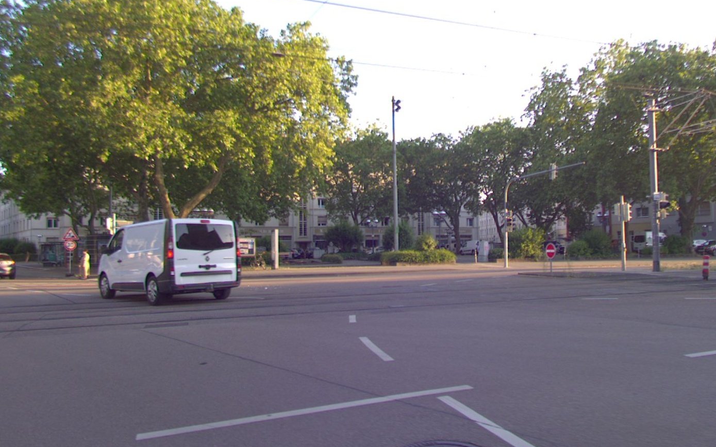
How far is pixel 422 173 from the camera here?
217 feet

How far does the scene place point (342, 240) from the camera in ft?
168

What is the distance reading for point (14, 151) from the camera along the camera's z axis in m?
29.5

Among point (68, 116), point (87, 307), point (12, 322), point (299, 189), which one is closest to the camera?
point (12, 322)

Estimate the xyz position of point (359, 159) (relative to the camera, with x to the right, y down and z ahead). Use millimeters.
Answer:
(243, -7747, 63960)

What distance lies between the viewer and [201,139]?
33709mm

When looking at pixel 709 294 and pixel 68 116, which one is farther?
pixel 68 116

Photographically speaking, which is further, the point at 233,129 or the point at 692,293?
the point at 233,129

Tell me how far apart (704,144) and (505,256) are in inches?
785

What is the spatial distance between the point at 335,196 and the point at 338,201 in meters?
4.57

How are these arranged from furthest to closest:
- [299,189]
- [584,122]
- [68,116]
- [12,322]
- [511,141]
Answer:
[511,141] > [584,122] > [299,189] > [68,116] > [12,322]

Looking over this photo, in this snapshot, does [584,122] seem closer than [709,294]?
No

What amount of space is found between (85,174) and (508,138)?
46.6 meters

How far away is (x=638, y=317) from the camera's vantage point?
28.2 ft

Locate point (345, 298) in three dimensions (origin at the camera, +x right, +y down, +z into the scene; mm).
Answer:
(-286, 1840, 12941)

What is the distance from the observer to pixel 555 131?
66.4 metres

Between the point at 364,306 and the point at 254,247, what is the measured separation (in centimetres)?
305

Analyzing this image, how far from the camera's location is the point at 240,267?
476 inches

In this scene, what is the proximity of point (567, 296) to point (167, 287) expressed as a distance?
934 centimetres

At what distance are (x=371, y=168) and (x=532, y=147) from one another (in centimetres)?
2329

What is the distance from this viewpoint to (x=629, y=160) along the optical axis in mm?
43328

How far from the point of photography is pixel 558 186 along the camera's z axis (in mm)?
56641

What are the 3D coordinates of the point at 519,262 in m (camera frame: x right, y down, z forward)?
(12.23, 2.90, 37.98)
